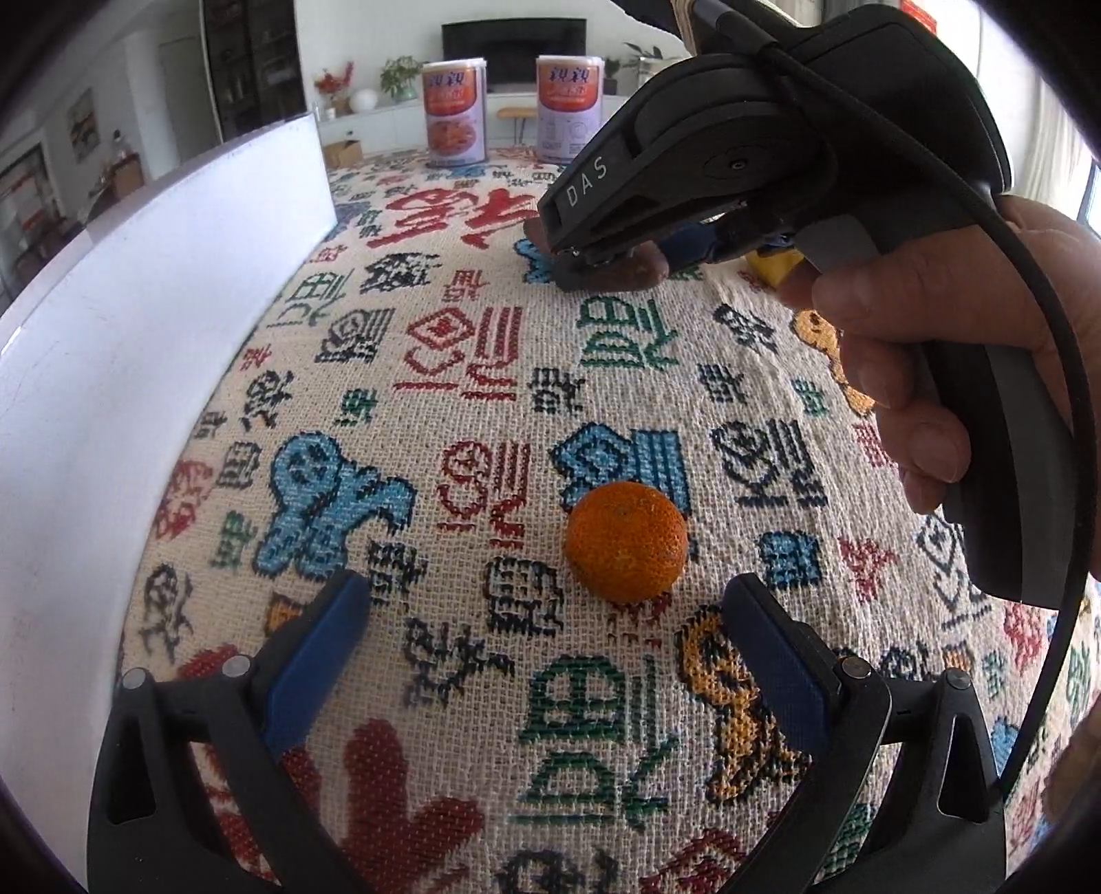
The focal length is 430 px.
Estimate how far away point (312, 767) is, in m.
0.077
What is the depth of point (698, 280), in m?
0.209
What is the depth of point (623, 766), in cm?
8.3
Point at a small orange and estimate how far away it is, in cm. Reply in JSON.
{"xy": [627, 542], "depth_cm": 9.7}
